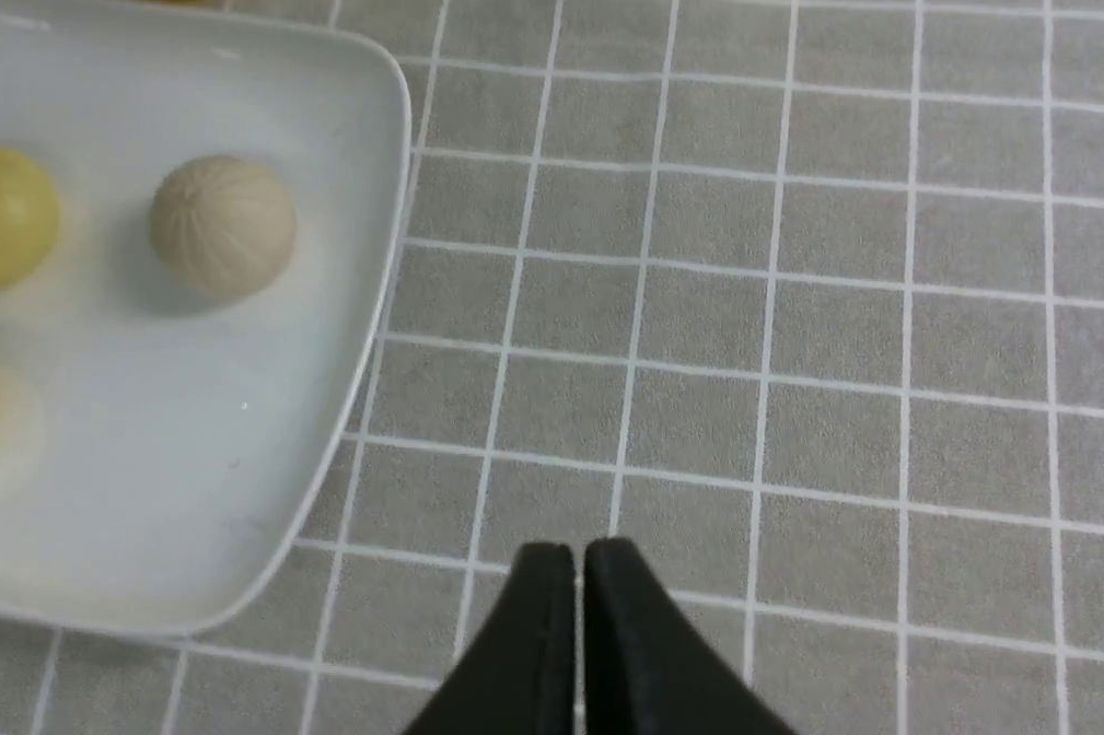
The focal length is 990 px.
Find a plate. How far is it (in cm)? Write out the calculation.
Location: (114, 520)
Endpoints: (44, 620), (138, 2)
Size in the image = √((138 − 44)² + (620 − 2)²) = 625 px
True size ≈ 25.5 cm
Depth = focal length × true size ÷ size in the image = 990 × 25.5 ÷ 625 = 40.4 cm
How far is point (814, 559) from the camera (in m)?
0.342
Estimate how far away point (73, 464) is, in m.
0.378
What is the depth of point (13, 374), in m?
0.392
